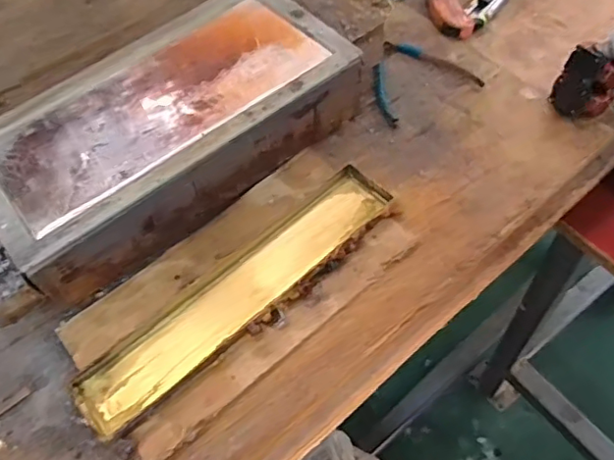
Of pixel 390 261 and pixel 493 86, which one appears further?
pixel 493 86

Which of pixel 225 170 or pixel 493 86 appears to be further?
pixel 493 86

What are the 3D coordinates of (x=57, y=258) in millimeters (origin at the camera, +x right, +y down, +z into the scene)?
(-185, 21, 420)

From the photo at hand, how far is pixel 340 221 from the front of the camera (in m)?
0.507

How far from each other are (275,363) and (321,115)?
8.92 inches

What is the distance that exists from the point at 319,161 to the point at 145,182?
174mm

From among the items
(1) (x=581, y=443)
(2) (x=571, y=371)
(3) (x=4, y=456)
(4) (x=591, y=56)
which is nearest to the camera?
(3) (x=4, y=456)

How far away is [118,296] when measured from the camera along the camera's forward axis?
0.487m

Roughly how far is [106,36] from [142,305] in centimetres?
37.6

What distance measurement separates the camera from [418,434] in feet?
3.699

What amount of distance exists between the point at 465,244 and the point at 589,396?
2.864ft

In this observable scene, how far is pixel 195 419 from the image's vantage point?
417 millimetres

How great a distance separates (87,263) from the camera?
17.74 inches

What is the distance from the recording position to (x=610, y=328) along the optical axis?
1.120 m

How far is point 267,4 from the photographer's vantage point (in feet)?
1.813

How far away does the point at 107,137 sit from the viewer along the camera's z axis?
0.471 metres

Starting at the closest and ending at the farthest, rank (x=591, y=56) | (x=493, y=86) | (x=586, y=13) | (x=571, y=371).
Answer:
(x=591, y=56) → (x=493, y=86) → (x=586, y=13) → (x=571, y=371)

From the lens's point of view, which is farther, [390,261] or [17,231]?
[390,261]

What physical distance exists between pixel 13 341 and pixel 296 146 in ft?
0.961

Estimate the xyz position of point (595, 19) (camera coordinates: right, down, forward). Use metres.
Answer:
(0.338, -0.247, 0.669)

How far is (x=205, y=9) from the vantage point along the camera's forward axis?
558 mm

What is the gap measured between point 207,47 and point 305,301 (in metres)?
0.252

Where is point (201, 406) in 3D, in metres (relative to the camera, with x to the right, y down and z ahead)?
(-0.078, 0.132, 0.423)
